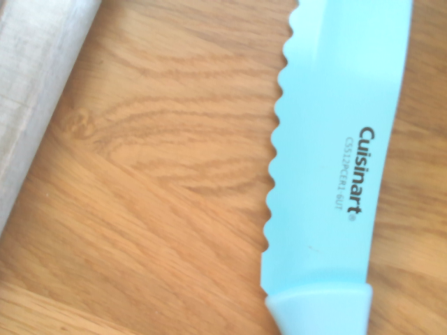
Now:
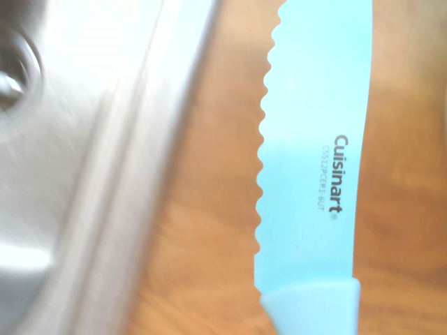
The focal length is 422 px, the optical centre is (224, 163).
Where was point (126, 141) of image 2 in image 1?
out of view
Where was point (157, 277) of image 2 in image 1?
[97, 126]
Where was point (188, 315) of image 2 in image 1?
[143, 190]
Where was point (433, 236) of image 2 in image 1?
out of view
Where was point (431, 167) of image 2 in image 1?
out of view
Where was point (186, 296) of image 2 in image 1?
[141, 161]
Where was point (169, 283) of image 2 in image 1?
[115, 137]
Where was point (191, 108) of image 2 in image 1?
out of view
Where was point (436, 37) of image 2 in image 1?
out of view
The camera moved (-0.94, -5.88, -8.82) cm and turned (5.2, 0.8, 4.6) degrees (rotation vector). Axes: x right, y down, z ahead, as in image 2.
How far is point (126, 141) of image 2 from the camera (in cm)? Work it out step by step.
Same point in image 1: out of view, so can't triangulate
Estimated depth ≈ 23.9 cm
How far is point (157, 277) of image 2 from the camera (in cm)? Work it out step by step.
Same point in image 1: (97, 126)
Lens distortion: small
Corrected for the turn = (97, 126) rotated by (-5.2, -0.8, -4.6) degrees = (90, 175)
Disparity in y = 175 - 277 = -102 px
Pixels from centre = 175 - 163 = 12 px
Depth = (focal length * move down - pixels from centre * move ahead) / disparity = (422 * (-5.88) - 12 * (-8.82)) / (-102) = (-2481.36 - (-105.84)) / (-102) = -2375.52 / (-102) = 23.3 cm
